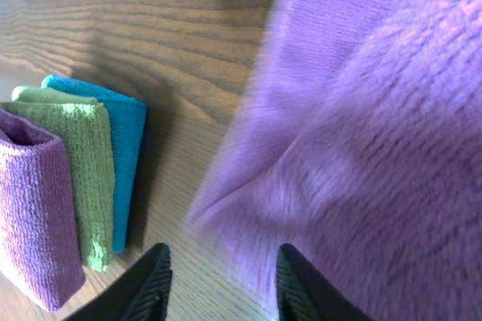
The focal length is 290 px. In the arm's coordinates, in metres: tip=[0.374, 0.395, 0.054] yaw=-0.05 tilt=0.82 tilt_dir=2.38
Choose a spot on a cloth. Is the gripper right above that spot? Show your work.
Cloth: pixel (385, 134)
Going straight down, the gripper lands at: (296, 238)
Offset right in the image: about 0.040 m
Offset up in the image: about 0.047 m
Image right, in the arm's axes = (cos(yaw), sin(yaw)) = (cos(-0.05), sin(-0.05)) = (0.999, -0.050)
Image up, in the arm's axes = (-sin(yaw), cos(yaw)) = (0.050, 0.999)
Move = offset right * image right + offset up * image up = 0.040 * (0.999, -0.050) + 0.047 * (0.050, 0.999) = (0.042, 0.045) m
Target = tip + move = (0.374, 0.395) + (0.042, 0.045) = (0.416, 0.440) m
Distance to move = sqrt(0.042^2 + 0.045^2) = 0.062 m
Lined up (within 0.02 m)? 0.062 >= 0.02, so no
